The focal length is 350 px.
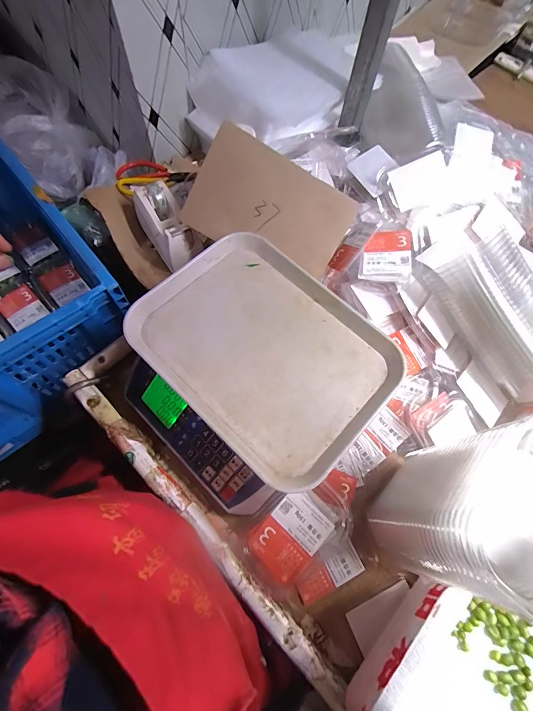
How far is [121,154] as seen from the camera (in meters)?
0.654

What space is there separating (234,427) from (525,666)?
37.4 cm

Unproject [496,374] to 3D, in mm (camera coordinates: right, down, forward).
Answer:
(298, 24, 450)

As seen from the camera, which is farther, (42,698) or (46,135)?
(46,135)

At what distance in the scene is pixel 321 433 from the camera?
37.1cm

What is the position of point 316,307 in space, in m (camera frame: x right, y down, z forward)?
(0.062, -0.060, 0.432)

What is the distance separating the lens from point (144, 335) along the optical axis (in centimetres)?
41.0

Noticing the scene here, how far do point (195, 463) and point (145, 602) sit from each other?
0.553 ft

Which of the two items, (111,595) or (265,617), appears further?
(265,617)

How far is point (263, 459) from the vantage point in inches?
14.04

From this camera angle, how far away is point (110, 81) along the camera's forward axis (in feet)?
1.793

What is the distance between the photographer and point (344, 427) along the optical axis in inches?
14.73

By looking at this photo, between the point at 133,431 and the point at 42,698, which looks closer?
the point at 42,698

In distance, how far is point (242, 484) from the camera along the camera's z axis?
389 millimetres

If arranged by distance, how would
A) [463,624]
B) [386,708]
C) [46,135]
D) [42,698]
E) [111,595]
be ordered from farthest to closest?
[46,135] > [463,624] > [386,708] > [111,595] > [42,698]

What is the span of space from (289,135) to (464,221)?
295mm

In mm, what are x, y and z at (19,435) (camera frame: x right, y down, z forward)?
(-401, 131, 564)

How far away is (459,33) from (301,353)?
117.5 centimetres

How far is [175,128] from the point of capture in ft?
2.003

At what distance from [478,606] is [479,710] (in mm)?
85

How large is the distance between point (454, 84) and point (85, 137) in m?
0.831

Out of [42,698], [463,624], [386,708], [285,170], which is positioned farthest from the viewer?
[285,170]

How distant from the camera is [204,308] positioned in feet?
1.398
